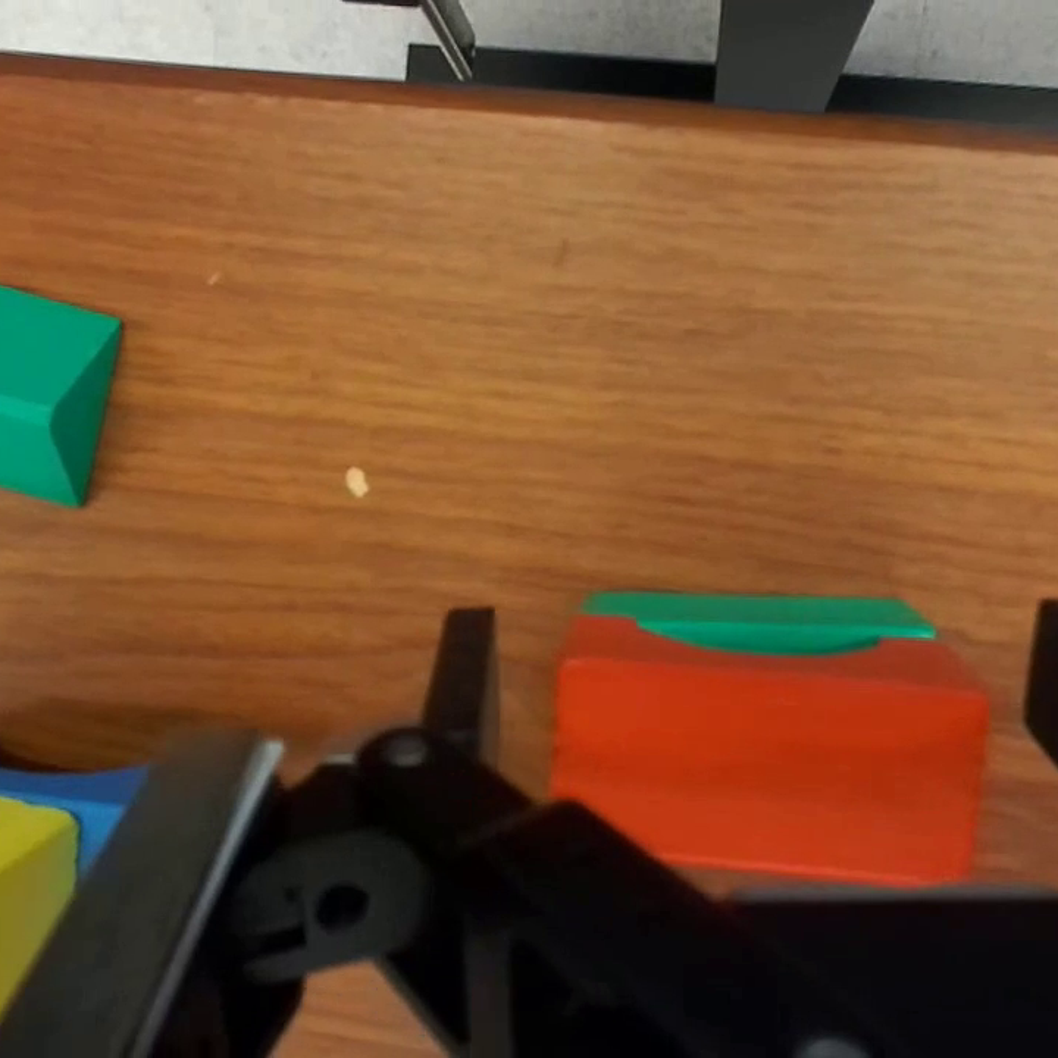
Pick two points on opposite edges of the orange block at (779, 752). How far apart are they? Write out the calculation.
Actual span ≈ 6.3 cm
Endpoints: (556, 735), (982, 768)
Span in the image = sqrt((982 - 556)^2 + (768 - 735)^2) = 427 px
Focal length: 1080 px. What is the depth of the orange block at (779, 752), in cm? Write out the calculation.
Distance from the camera = focal length * actual span / span in the image = 1080 * 6.3 / 427 = 15.9 cm
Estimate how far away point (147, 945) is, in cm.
8.7
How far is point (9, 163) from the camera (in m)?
0.218
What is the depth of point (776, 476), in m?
0.212
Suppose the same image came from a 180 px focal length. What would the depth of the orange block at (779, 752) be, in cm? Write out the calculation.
Distance from the camera = focal length * actual span / span in the image = 180 * 6.3 / 427 = 2.7 cm
